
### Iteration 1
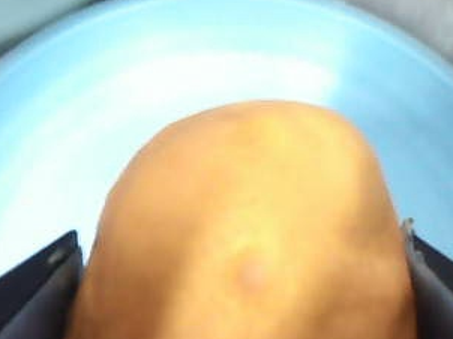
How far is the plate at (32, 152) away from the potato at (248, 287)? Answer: 15.5 cm
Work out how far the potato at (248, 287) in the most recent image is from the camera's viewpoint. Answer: 8.9 cm

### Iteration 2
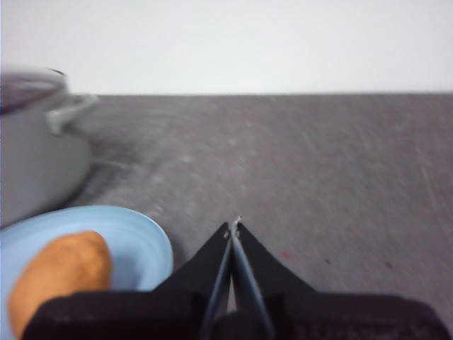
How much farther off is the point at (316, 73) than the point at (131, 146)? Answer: 17.5 cm
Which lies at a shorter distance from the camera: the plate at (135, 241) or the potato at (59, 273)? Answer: the potato
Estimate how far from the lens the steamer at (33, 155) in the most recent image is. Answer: 32.4 cm
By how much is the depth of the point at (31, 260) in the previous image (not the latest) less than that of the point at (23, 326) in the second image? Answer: 8.7 cm
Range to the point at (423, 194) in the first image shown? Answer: 21.2 cm
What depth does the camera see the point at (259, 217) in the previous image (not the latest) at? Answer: 9.4 cm
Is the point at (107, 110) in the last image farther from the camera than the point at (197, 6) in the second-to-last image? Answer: yes
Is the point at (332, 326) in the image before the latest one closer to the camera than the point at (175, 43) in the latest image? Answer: yes
